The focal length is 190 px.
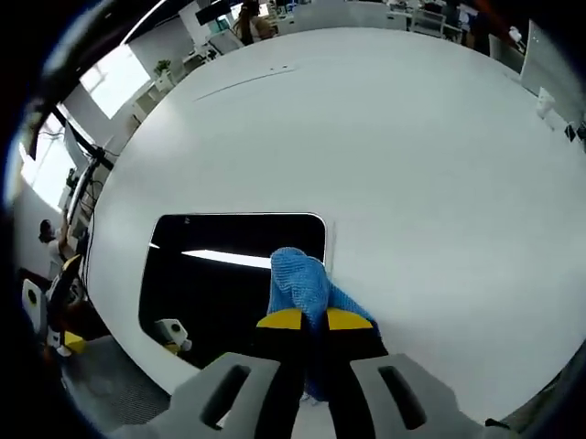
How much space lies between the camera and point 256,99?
292 mm

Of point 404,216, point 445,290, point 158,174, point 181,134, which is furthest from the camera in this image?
point 181,134

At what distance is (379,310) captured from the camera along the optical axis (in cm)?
12.4

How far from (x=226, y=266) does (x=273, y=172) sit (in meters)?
0.11

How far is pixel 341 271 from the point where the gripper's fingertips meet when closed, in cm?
3.0

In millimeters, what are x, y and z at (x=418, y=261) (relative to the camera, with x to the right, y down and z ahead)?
(92, 30, 131)

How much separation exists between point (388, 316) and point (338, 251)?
66 mm

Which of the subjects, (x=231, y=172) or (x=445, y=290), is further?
(x=231, y=172)

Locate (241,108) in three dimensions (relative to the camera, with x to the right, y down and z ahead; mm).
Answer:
(-111, -207, 290)

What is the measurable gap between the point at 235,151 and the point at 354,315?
0.23 m

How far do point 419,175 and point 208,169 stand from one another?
25.6 cm

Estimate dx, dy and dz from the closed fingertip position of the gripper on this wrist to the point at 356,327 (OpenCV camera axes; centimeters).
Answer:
(1.4, -0.5, -4.8)

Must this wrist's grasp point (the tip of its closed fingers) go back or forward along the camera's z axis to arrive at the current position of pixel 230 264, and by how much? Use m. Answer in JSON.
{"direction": "forward", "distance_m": 0.031}

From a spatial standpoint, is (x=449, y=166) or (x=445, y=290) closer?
(x=445, y=290)

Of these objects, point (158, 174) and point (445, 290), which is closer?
point (445, 290)

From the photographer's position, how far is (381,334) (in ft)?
0.38

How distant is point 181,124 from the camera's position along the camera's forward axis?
0.34 metres

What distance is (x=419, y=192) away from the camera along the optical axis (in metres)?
0.15

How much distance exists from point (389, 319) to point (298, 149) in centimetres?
19.0

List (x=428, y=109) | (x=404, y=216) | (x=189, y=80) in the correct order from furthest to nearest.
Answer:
(x=189, y=80) → (x=428, y=109) → (x=404, y=216)

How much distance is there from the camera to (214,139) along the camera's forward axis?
264mm

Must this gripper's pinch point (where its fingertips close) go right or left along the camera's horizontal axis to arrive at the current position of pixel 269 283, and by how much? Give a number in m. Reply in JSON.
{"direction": "left", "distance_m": 0.037}

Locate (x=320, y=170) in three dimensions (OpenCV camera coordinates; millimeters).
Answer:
(18, -52, 186)

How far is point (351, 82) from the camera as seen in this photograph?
0.843 feet

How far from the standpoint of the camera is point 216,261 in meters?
0.16

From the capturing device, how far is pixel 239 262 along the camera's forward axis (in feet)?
0.52

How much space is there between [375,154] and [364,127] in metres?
0.05
